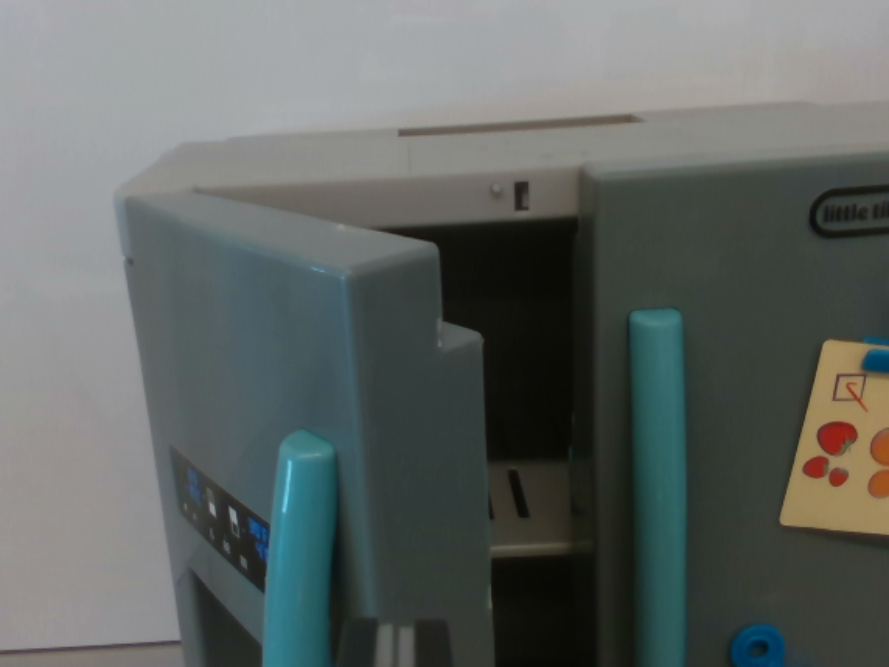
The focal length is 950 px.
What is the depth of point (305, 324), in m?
0.263
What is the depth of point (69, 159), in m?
0.567
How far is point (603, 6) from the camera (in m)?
0.549
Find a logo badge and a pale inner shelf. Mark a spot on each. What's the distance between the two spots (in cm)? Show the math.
Logo badge: at (850, 213), depth: about 32.9 cm
Pale inner shelf: at (529, 510), depth: about 44.1 cm
Gap in the image plane: about 15.6 cm
Depth gap = 44.1 - 32.9 = 11.2 cm
Distance = sqrt(gap in the image plane^2 + depth gap^2) = sqrt(15.6^2 + 11.2^2) = 19.2 cm
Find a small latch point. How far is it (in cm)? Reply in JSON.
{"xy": [521, 195], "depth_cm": 36.4}
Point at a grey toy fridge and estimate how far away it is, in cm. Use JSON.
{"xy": [516, 156], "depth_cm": 39.0}
